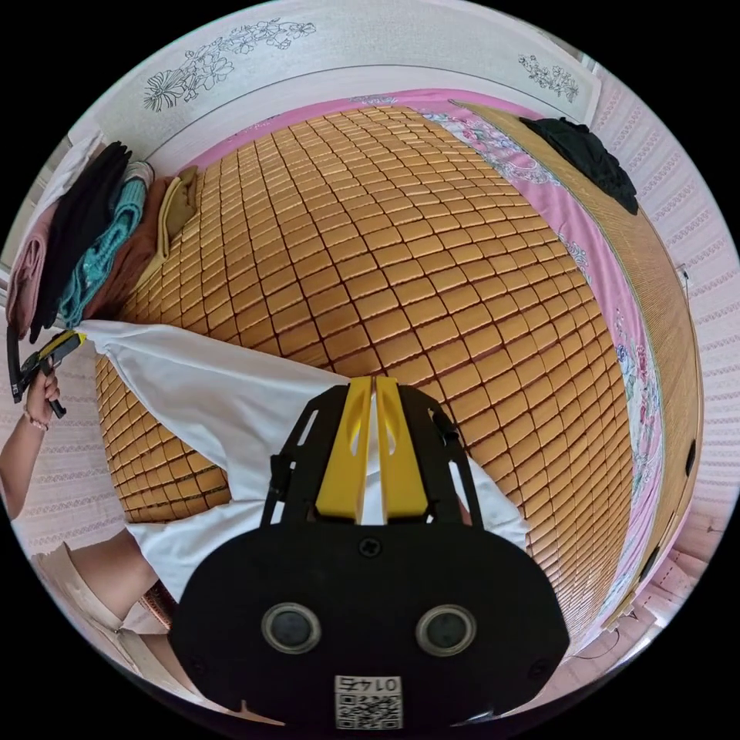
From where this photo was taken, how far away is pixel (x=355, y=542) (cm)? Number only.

4.5

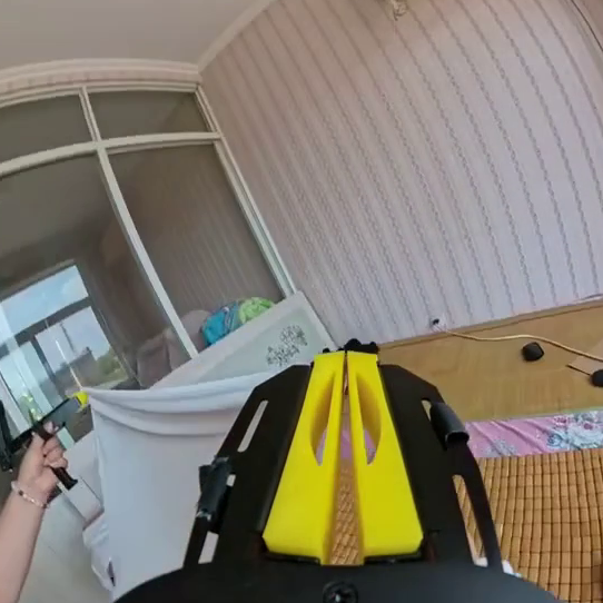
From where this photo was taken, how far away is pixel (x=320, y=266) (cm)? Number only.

189.6

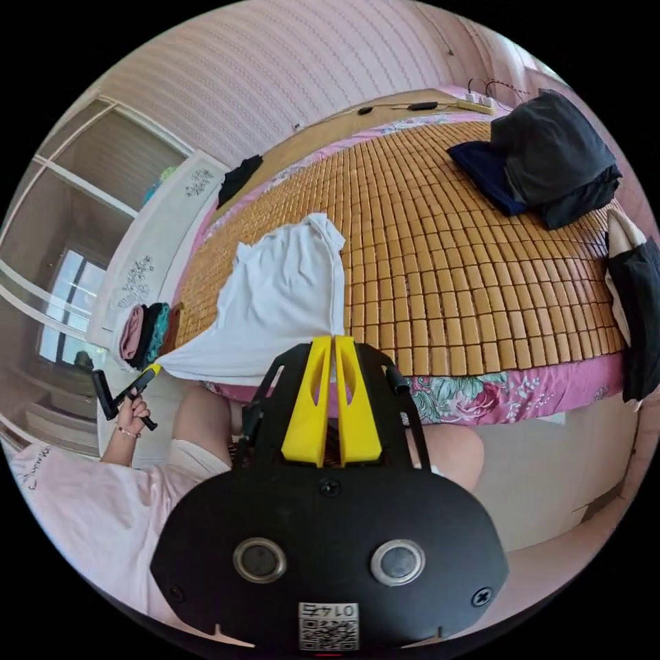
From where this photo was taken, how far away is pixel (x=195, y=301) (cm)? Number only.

72.9

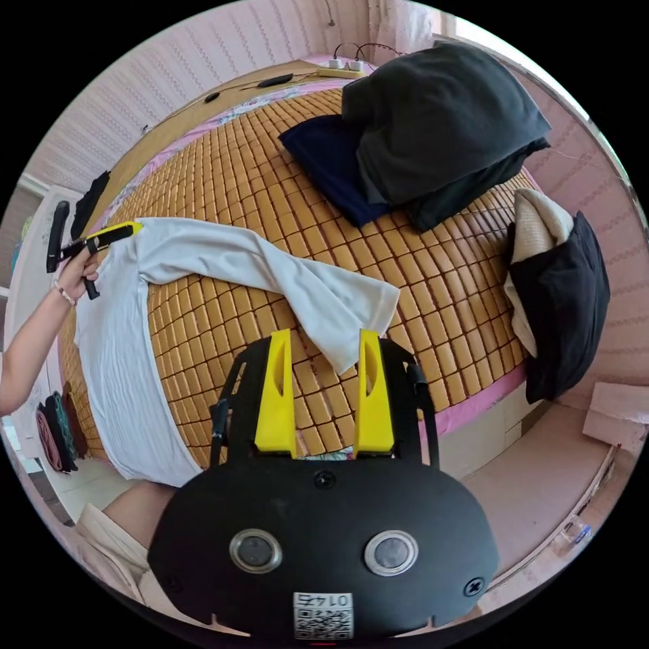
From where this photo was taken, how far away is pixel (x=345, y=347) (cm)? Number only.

19.1

